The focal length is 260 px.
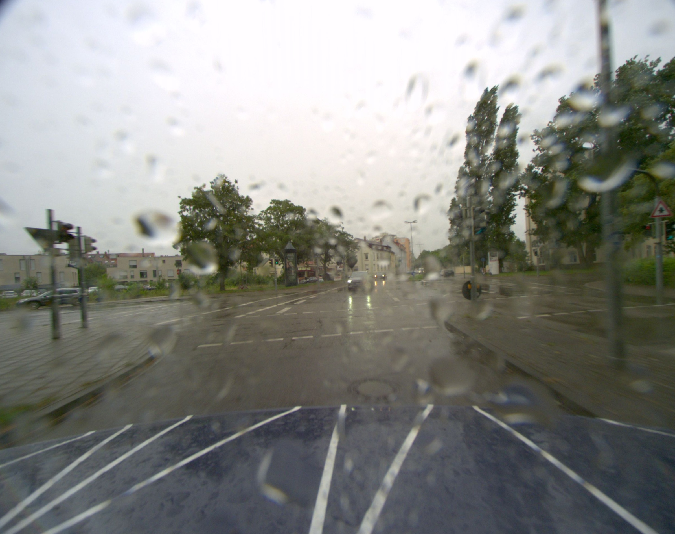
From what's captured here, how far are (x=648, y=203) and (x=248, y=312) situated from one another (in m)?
27.0

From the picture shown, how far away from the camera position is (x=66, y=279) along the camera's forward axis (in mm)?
63322

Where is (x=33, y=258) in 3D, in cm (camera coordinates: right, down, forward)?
(-6881, -191, 6022)

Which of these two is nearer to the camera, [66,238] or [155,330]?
[66,238]

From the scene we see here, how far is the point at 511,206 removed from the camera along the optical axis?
139 feet

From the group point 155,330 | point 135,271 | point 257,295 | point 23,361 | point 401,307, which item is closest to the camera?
point 23,361

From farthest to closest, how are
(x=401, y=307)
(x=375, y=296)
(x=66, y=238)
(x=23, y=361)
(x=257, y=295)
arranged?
(x=257, y=295)
(x=375, y=296)
(x=401, y=307)
(x=66, y=238)
(x=23, y=361)

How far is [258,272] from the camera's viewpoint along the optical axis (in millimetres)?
60775

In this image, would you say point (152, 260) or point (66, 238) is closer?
point (66, 238)

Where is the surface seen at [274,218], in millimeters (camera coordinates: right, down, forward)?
(-8155, -6290, 34308)

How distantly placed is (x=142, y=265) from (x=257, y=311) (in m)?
82.6

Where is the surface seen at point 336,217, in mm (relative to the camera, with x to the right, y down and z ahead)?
(-156, -8043, 42698)

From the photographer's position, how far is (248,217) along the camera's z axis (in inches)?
1124

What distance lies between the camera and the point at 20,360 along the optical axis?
217 inches

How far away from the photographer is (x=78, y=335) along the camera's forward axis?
8.31 m

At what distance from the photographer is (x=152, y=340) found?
7.23m

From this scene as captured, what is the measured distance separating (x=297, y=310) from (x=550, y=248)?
5620cm

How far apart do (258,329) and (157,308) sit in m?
11.6

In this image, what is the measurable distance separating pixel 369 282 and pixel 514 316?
1417 cm

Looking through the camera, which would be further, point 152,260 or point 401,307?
point 152,260

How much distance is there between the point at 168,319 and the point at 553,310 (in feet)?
50.3

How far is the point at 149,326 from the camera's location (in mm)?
9869

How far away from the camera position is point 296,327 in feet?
26.8
